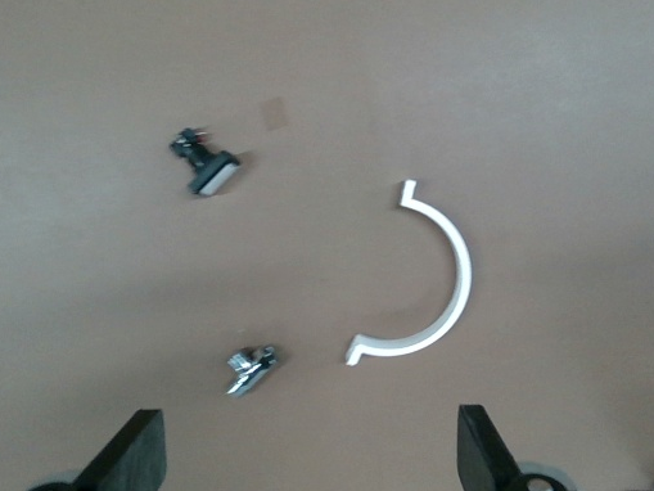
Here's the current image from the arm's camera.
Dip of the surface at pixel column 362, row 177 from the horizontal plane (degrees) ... 0
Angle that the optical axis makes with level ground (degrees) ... 82
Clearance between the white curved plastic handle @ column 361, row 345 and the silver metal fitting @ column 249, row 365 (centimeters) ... 7.1
